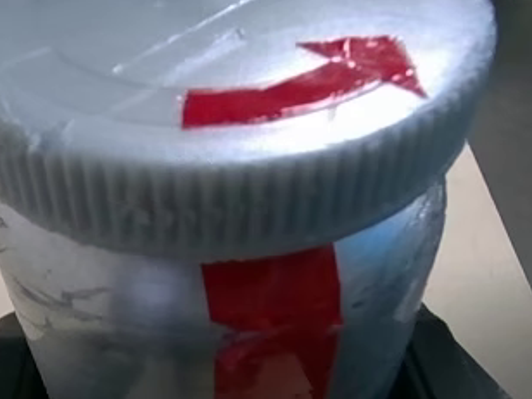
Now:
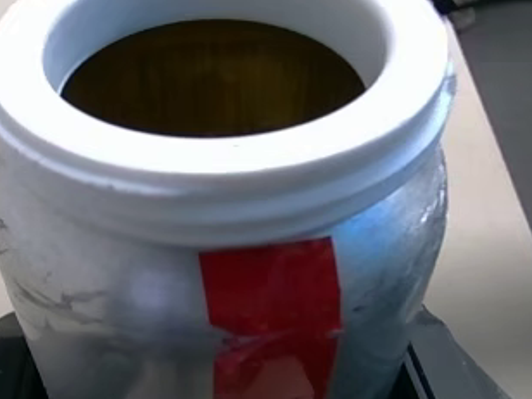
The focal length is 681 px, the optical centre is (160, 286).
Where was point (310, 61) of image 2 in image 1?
moved
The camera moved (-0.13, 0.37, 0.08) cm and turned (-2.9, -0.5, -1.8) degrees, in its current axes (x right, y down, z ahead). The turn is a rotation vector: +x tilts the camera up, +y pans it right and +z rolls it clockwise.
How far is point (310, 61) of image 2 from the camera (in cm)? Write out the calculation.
Match in image 1: it moved, so can't triangulate
Estimated depth ≈ 9.4 cm
